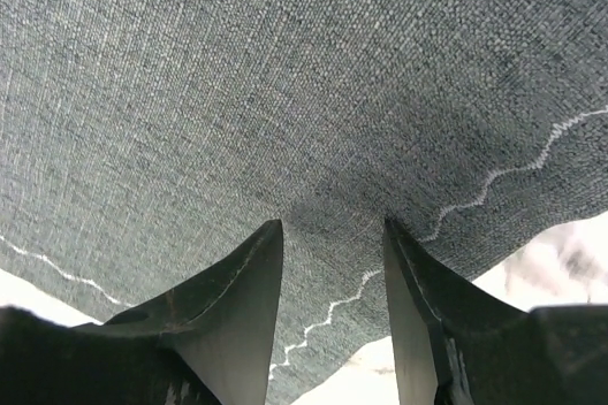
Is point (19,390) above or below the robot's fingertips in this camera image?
Below.

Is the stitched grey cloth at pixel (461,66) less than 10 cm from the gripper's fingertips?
Yep.

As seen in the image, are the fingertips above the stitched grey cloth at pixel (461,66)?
Nope.

